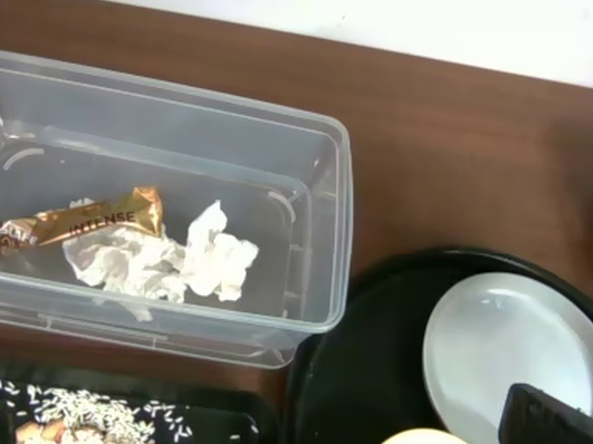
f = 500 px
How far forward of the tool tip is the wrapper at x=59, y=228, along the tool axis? 296 millimeters.
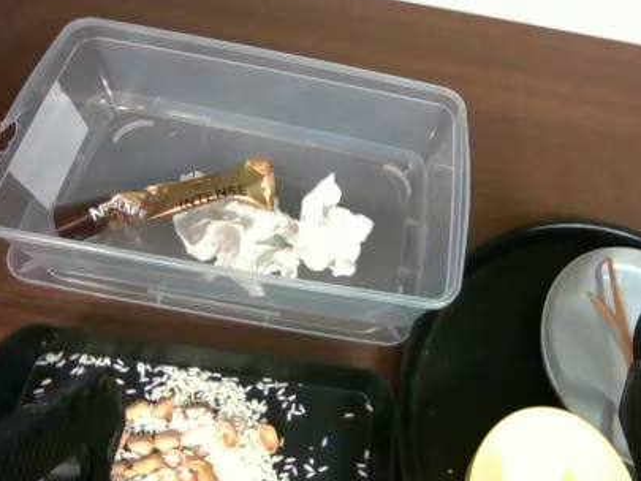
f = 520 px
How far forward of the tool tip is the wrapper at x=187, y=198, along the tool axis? 298 millimeters.
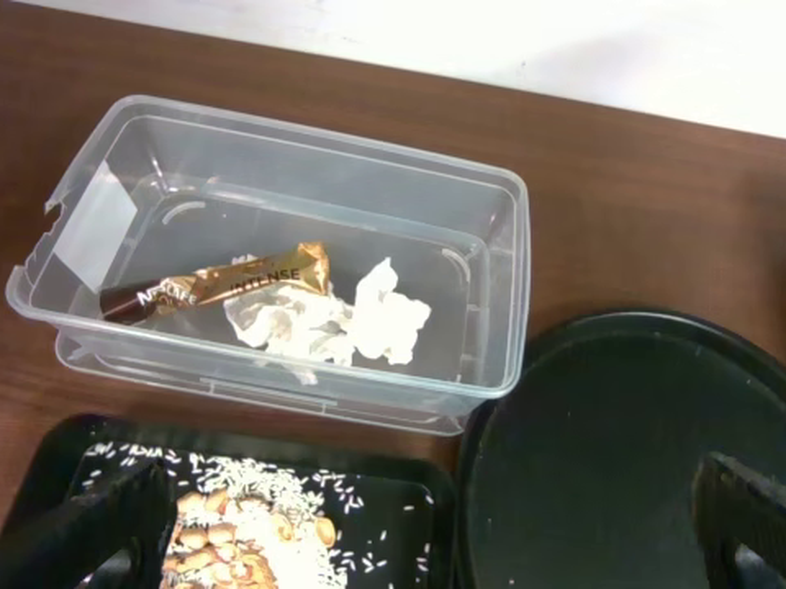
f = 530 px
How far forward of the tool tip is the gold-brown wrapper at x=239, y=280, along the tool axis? 300 millimeters.
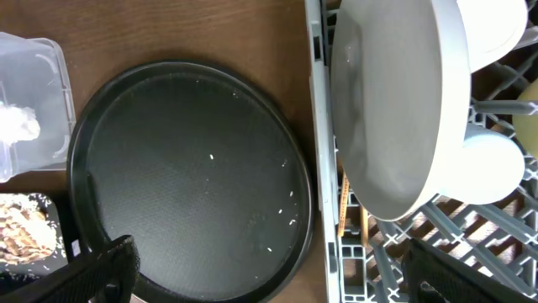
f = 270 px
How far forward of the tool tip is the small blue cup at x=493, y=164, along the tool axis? 108 millimeters.
